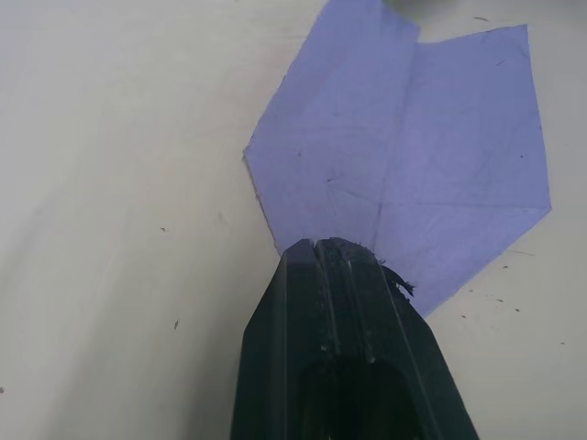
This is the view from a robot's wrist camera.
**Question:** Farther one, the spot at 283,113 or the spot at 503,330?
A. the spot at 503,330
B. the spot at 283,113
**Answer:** B

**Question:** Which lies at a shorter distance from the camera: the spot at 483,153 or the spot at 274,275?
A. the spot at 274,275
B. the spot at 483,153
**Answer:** A

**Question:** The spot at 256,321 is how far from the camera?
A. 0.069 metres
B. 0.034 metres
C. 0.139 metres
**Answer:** A

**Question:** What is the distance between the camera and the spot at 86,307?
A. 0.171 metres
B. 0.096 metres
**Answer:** B

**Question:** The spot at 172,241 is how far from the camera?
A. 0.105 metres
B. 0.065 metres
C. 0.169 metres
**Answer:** A

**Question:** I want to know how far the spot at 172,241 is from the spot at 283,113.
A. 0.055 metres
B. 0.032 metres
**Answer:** A

